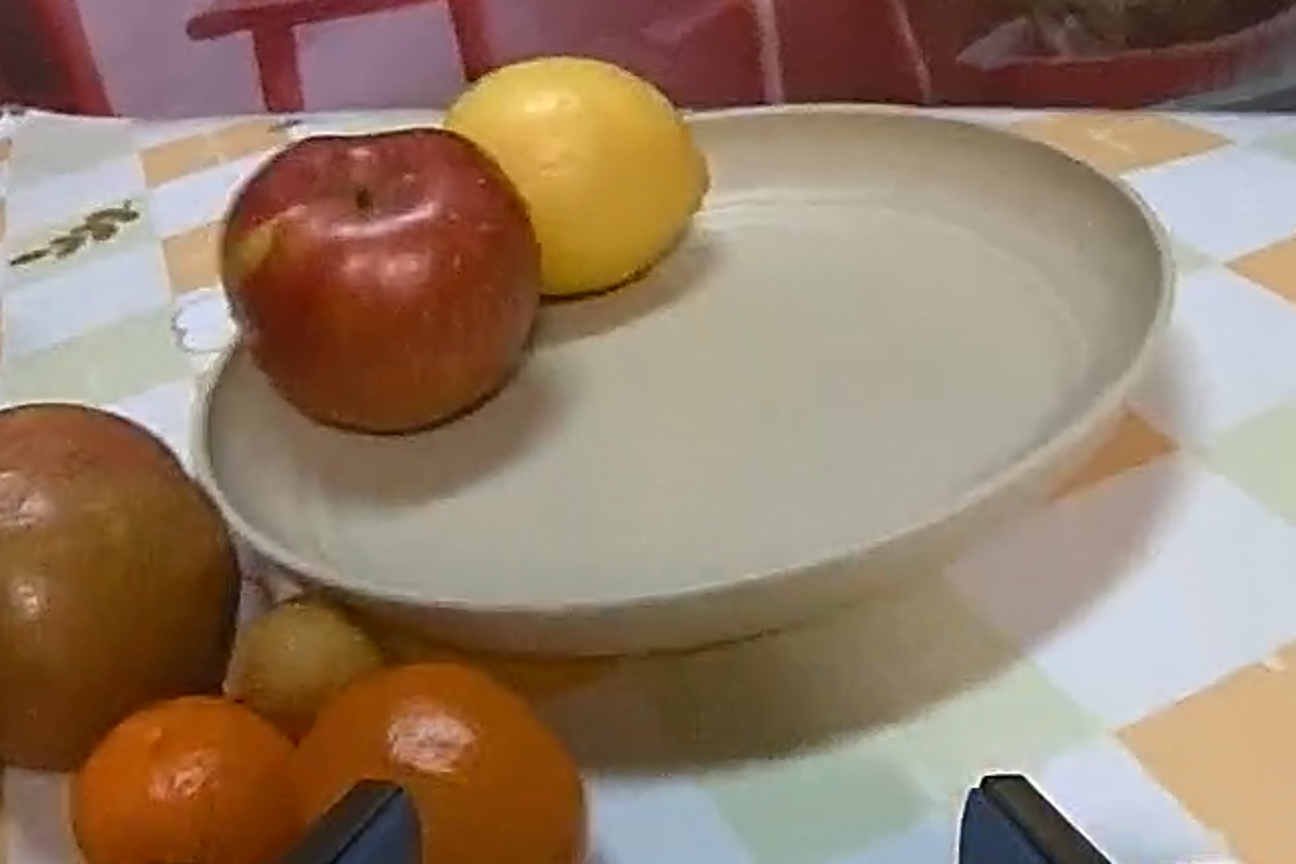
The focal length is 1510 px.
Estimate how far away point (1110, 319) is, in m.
0.292
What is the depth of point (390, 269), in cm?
28.4
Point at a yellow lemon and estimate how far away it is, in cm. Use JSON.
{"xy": [582, 171], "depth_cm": 33.0}
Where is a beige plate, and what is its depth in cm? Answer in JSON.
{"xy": [859, 361], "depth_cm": 31.1}
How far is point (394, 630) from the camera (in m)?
0.251
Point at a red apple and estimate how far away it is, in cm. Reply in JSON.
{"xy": [382, 301], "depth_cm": 28.4}
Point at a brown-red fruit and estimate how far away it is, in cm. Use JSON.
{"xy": [57, 582], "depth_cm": 22.2}
